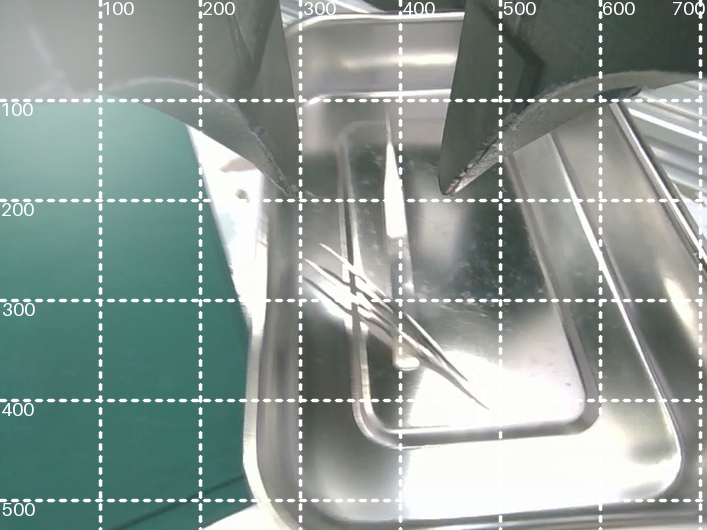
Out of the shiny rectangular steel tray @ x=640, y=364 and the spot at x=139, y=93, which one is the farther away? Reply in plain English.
Between the shiny rectangular steel tray @ x=640, y=364 and the spot at x=139, y=93, the object deeper in the scene is the shiny rectangular steel tray @ x=640, y=364.

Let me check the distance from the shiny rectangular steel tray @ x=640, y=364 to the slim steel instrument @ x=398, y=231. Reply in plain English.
The real-world distance between the shiny rectangular steel tray @ x=640, y=364 and the slim steel instrument @ x=398, y=231 is approximately 11.4cm.

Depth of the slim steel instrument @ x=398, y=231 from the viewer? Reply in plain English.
The camera sees the slim steel instrument @ x=398, y=231 at a depth of 20.6cm.

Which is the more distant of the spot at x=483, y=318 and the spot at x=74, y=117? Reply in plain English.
Comparing the spot at x=483, y=318 with the spot at x=74, y=117, the object at greater depth is the spot at x=74, y=117.

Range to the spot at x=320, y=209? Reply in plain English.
From the viewpoint of this photo, the spot at x=320, y=209 is 21.3cm away.

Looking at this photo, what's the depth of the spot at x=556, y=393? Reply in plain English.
The z-distance from the camera to the spot at x=556, y=393 is 16.6cm.

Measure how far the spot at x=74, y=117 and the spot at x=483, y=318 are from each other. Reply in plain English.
Measured point to point, the spot at x=74, y=117 and the spot at x=483, y=318 are 24.9cm apart.

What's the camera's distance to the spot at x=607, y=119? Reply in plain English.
The distance from the camera to the spot at x=607, y=119 is 19.4cm.

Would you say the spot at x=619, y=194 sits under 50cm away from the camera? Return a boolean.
true

